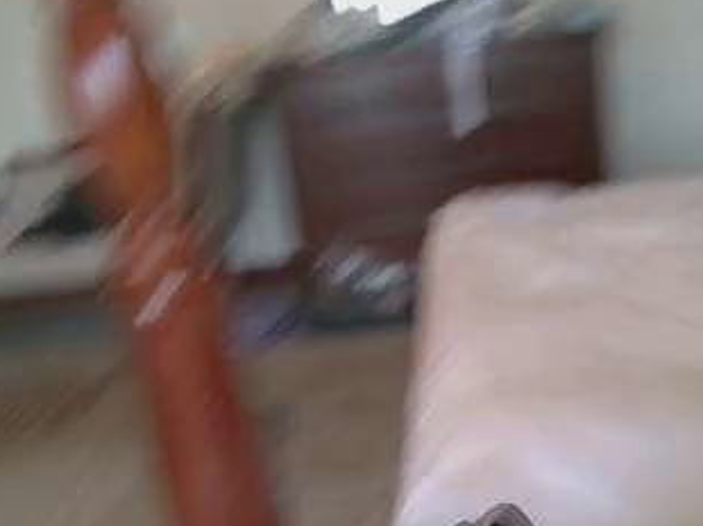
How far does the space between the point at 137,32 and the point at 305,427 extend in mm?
1839

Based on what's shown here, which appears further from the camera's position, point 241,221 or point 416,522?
point 241,221

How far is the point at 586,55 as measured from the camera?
3042 millimetres

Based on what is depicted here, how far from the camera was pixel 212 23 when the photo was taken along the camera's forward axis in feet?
11.854

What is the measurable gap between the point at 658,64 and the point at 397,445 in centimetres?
211.7

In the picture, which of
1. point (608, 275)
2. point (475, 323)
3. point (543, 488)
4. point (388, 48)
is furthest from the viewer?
point (388, 48)

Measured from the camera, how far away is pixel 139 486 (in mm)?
2166

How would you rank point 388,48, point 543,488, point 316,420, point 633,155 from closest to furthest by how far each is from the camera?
point 543,488, point 316,420, point 388,48, point 633,155

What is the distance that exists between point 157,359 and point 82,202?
9.423ft

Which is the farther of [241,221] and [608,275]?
[241,221]

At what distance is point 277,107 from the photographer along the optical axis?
318.0 centimetres

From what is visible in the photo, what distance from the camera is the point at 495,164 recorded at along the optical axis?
3158 millimetres

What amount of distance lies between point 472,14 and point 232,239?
4.417ft

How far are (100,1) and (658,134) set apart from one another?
3290mm

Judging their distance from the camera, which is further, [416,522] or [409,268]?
[409,268]

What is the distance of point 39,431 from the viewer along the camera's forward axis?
2593mm

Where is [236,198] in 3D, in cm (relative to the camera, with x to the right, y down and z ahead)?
(-42.7, -23.9, 348.1)

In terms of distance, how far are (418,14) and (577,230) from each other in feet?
6.060

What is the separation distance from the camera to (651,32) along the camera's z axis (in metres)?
3.468

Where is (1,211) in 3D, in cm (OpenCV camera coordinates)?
(-141.3, -19.8, 377.8)

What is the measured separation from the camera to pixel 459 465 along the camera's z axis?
0.745 m

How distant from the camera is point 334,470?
2.099 metres

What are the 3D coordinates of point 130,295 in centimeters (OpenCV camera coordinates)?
(-15.5, 2.4, 64.7)
